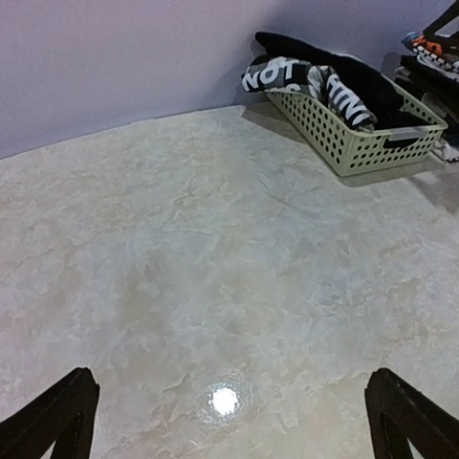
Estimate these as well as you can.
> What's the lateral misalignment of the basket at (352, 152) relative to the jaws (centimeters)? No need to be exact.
right: 16
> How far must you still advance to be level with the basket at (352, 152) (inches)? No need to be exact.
14
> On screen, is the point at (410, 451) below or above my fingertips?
below
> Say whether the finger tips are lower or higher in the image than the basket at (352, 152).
lower
